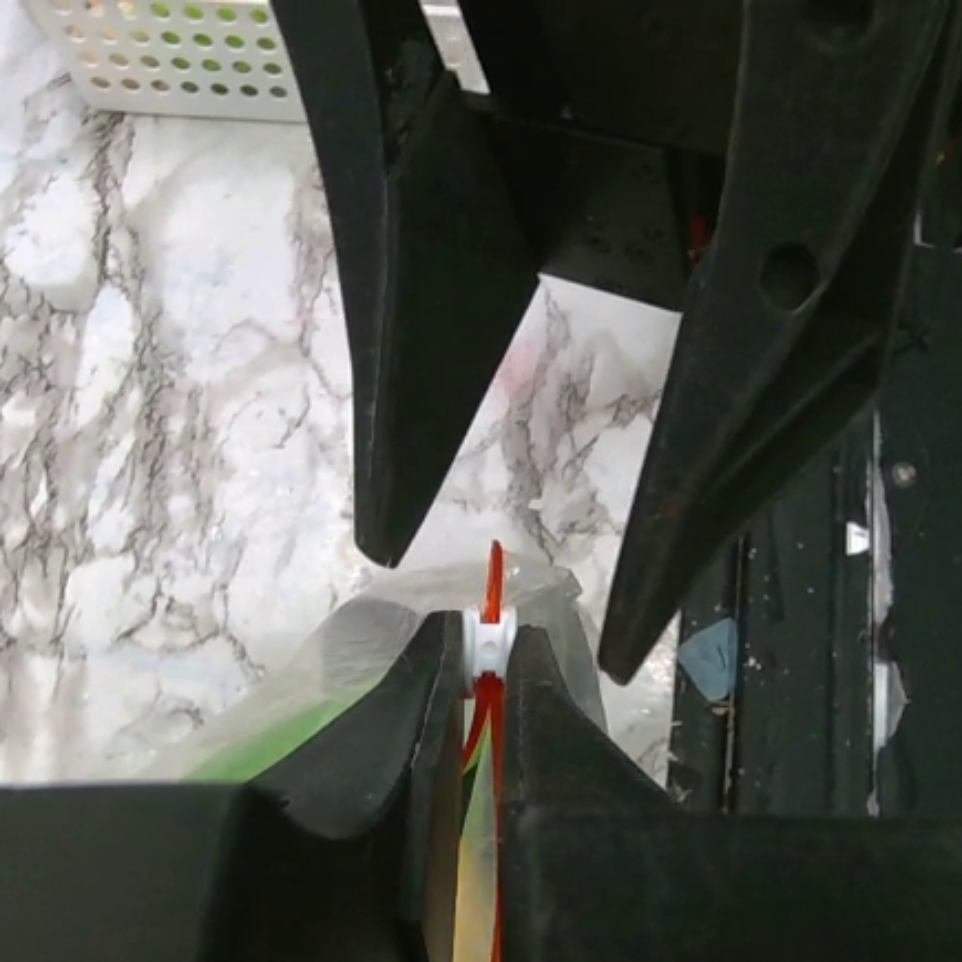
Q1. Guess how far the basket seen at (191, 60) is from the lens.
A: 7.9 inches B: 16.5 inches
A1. B

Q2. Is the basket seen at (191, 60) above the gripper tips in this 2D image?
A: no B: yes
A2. B

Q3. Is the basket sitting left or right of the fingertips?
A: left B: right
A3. A

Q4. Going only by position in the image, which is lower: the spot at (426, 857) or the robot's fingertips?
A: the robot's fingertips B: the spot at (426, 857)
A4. B

